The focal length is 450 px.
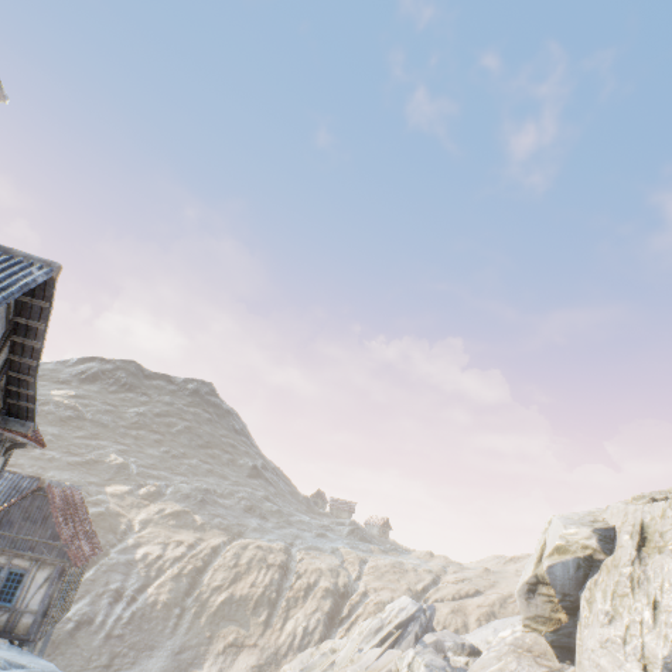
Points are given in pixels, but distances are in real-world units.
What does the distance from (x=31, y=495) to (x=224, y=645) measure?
3074 centimetres

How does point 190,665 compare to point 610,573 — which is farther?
point 190,665

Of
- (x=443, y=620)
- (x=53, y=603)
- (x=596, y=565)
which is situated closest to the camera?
(x=53, y=603)

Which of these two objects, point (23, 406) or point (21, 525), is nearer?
point (23, 406)

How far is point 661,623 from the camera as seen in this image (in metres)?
19.9

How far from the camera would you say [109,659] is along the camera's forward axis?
35672 millimetres

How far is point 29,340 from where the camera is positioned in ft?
31.8

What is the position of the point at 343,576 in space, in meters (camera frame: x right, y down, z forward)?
(1.04, 31.49, 56.26)

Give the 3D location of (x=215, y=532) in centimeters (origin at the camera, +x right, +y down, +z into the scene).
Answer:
(-1710, 2863, 6355)

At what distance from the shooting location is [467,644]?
32157 millimetres

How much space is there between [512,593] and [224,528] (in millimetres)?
40436

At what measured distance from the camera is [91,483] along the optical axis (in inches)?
2599

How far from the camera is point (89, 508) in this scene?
188 ft

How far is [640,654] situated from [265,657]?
32558mm

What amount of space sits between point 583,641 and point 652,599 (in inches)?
218

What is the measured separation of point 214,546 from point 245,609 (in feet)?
42.7

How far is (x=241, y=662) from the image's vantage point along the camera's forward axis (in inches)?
1525

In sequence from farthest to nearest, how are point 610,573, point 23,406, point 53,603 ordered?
point 610,573
point 53,603
point 23,406

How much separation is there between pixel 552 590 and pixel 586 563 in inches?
154

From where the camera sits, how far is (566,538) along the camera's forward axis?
96.1 feet

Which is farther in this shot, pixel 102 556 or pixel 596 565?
pixel 102 556

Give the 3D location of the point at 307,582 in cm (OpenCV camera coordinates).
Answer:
(-328, 2984, 5220)

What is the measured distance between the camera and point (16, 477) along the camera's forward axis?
71.3 ft
